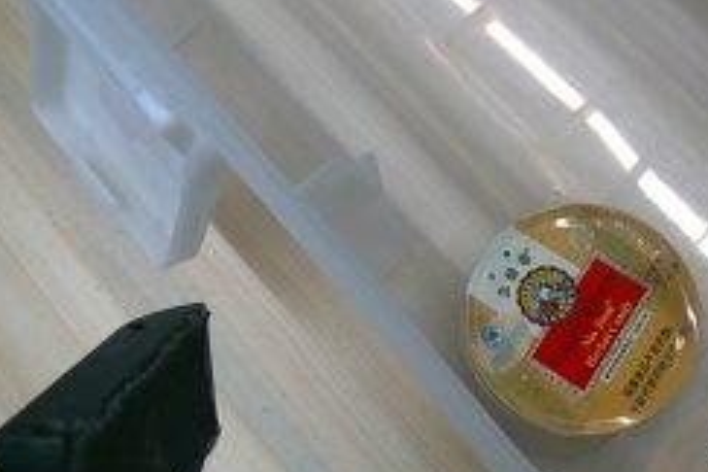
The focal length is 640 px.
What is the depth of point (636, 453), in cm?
20.5
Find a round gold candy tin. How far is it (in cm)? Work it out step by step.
Location: (584, 313)
Edge pixels: (467, 319), (700, 319)
Span in pixels = 700 - 467 = 233 px
True span ≈ 6.8 cm
Depth = focal length · true span / span in pixels = 640 · 6.8 / 233 = 18.7 cm
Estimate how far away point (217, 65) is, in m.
0.236
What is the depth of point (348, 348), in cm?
21.6
